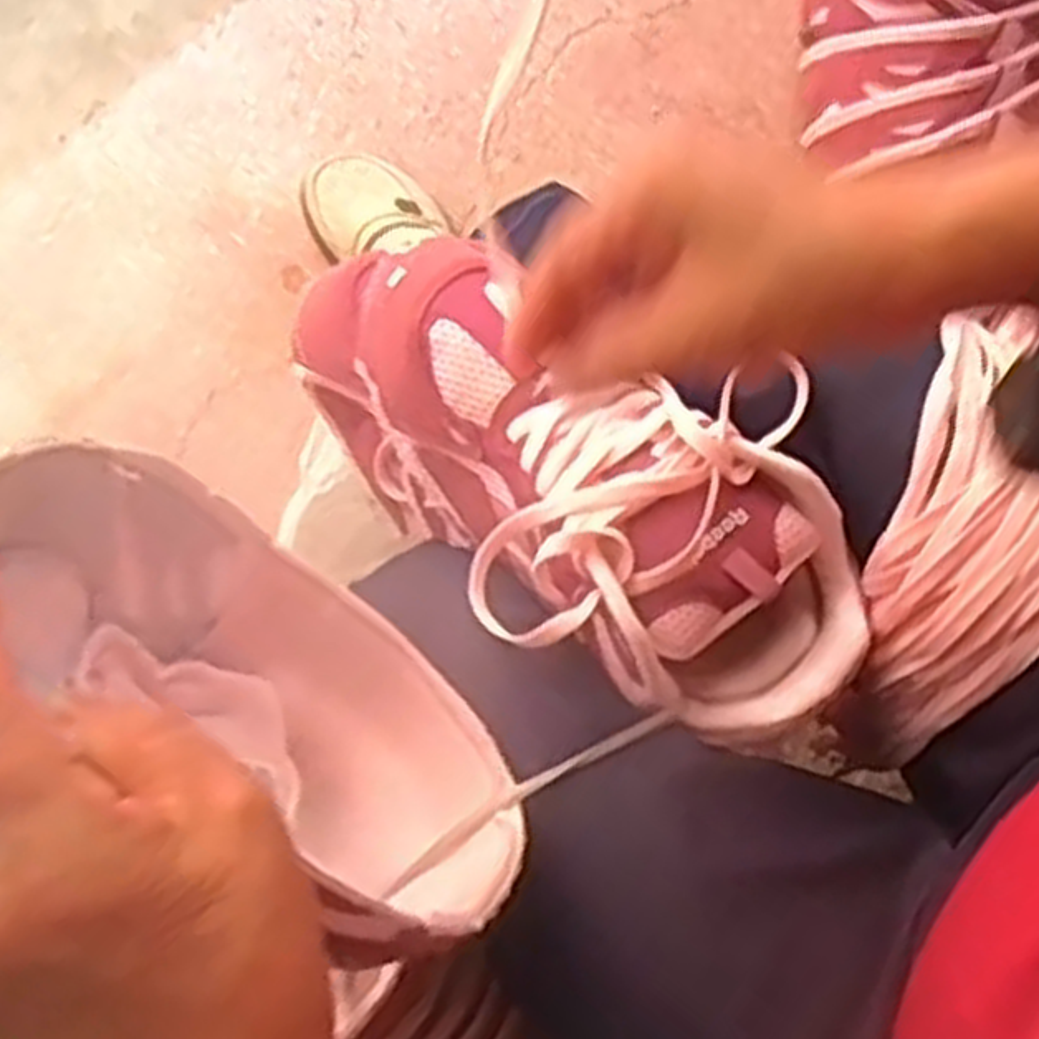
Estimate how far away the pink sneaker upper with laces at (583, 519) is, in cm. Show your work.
Endpoints: (292, 336), (864, 606)
Actual size ≈ 27.3 cm
Size in pixels = √((864 - 292)² + (606 - 336)²) = 633 px
Focal length ≈ 1300 px
Distance = focal length × actual size / size in pixels = 1300 × 27.3 / 633 = 56.1 cm
